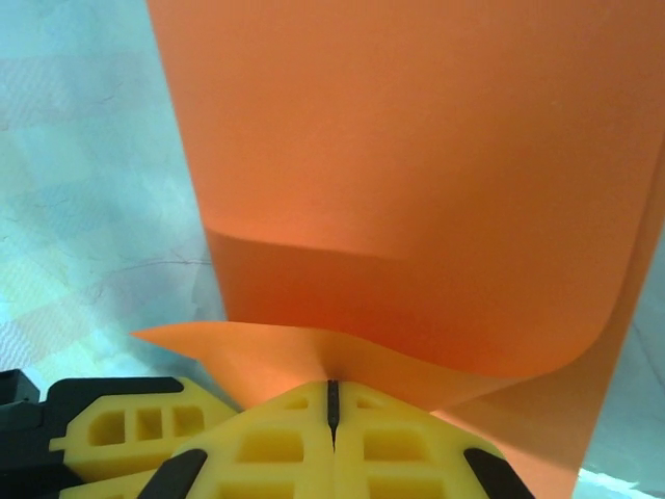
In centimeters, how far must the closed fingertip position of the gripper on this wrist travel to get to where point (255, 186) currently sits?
5.4

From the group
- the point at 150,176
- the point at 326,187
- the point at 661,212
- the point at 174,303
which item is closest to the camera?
the point at 661,212

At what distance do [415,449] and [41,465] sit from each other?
10.1 centimetres

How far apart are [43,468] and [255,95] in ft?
0.366

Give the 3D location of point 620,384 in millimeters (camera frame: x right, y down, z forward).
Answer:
(49, 22, 68)

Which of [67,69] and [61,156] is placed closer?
[67,69]

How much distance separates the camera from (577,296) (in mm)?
66

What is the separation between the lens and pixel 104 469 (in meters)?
0.116

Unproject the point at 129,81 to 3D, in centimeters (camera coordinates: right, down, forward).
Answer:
(-5.4, -4.7, 11.1)

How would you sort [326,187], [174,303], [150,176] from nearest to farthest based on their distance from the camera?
[326,187]
[150,176]
[174,303]

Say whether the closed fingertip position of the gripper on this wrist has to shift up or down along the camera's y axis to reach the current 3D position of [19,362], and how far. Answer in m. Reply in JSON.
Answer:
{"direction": "down", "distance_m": 0.060}

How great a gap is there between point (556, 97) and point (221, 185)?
0.253 ft

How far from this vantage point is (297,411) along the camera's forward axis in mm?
76

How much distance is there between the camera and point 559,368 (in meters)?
0.072

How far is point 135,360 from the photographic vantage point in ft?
0.624

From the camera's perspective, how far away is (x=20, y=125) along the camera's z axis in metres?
0.162

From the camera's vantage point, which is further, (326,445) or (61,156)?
(61,156)

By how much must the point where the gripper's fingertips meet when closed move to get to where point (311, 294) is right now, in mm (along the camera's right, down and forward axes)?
(-6, -24, 9)

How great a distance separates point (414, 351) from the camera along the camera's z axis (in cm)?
9.0

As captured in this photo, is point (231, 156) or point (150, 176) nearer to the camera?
point (231, 156)

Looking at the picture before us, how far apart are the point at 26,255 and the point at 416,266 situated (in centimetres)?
23.2

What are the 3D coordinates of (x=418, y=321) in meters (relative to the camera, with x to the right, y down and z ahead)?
(0.019, 0.015, 0.086)

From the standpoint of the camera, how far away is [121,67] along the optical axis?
0.364ft

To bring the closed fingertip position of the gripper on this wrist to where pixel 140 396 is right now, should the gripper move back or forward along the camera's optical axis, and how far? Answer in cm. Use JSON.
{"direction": "forward", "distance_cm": 3.9}

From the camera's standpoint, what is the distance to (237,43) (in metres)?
0.085

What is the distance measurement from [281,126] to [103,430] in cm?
10.6

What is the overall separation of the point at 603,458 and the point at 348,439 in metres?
0.049
